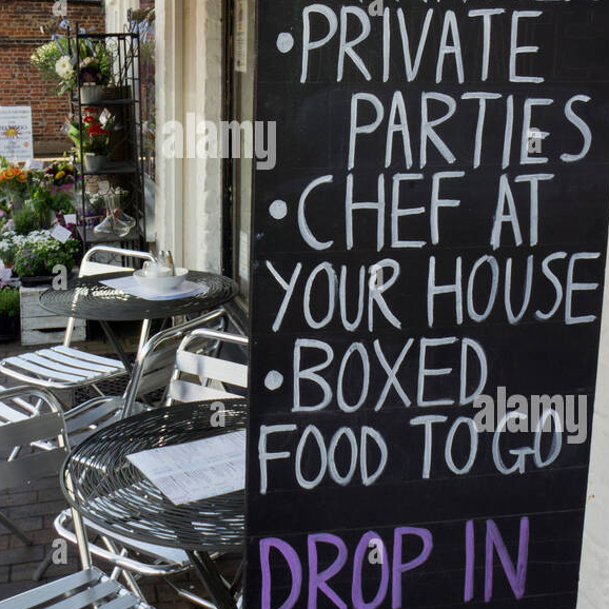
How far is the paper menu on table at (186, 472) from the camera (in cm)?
244.1
